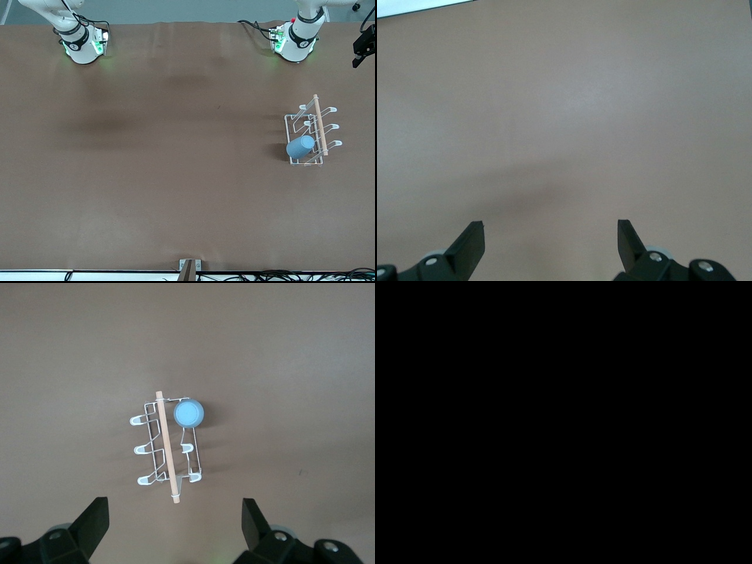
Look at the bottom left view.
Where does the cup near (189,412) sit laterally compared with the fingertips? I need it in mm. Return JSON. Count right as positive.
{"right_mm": 9}
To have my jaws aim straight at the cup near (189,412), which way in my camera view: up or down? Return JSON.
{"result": "up"}
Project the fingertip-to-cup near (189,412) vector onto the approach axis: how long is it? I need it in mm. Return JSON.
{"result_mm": 343}
